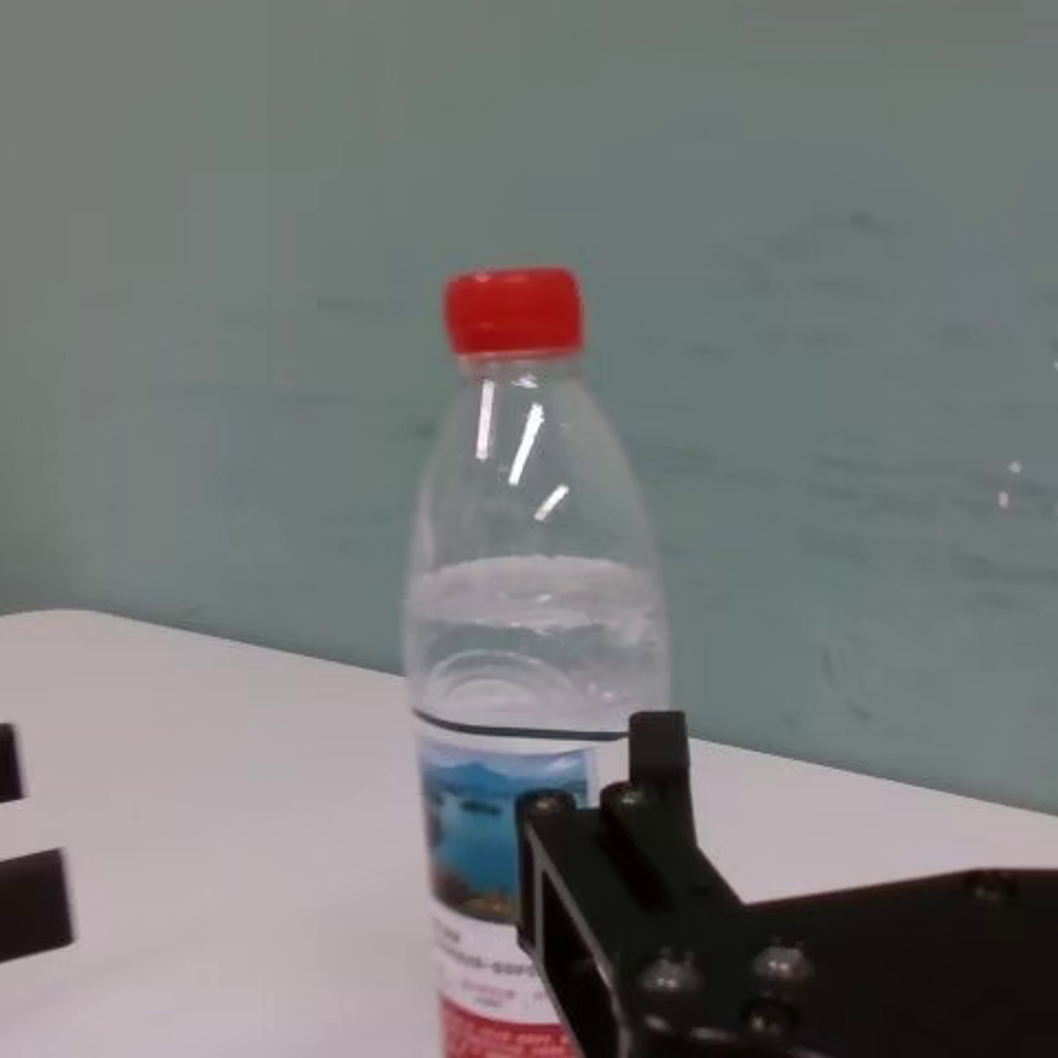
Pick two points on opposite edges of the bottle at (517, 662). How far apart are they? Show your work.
Actual span ≈ 6.2 cm
Edge pixels: (404, 662), (668, 662)
Span in pixels = 668 - 404 = 264 px
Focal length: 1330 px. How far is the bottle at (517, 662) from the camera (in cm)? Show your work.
Depth = focal length × actual span / span in pixels = 1330 × 6.2 / 264 = 31.2 cm
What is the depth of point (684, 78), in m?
0.587
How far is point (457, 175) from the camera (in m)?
0.674
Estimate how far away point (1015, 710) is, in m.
0.555
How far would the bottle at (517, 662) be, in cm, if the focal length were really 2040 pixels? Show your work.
Depth = focal length × actual span / span in pixels = 2040 × 6.2 / 264 = 47.9 cm
